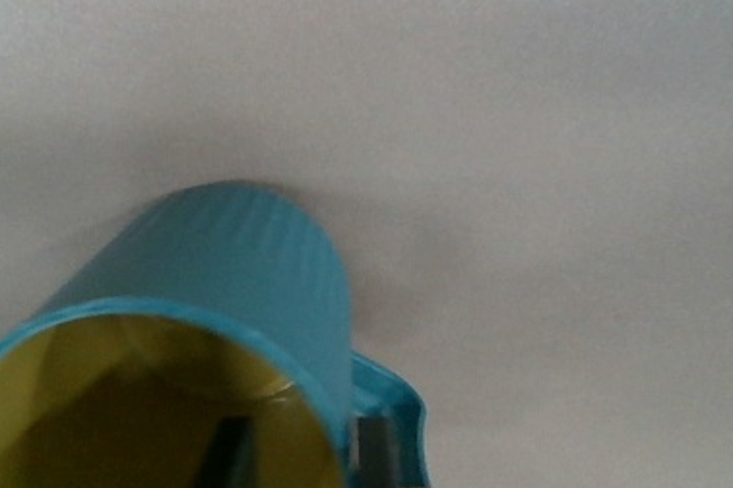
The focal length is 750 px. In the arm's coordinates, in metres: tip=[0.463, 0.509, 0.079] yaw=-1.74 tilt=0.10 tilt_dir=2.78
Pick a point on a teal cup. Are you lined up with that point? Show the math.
Teal cup: pixel (212, 316)
Spot straight below the gripper: (320, 318)
Offset right in the image ~ -0.015 m
Offset up in the image ~ 0.037 m
Image right, in the arm's axes = (cos(yaw), sin(yaw)) = (cos(-1.74), sin(-1.74)) = (-0.168, -0.986)
Image up, in the arm's axes = (-sin(yaw), cos(yaw)) = (0.986, -0.168)
Move = offset right * image right + offset up * image up = -0.015 * (-0.168, -0.986) + 0.037 * (0.986, -0.168) = (0.039, 0.009) m
Target = tip + move = (0.463, 0.509) + (0.039, 0.009) = (0.502, 0.518) m
Length of the move = sqrt(0.039**2 + 0.009**2) = 0.040 m
Lined up (within 0.02 m)? 0.040 >= 0.02, so no
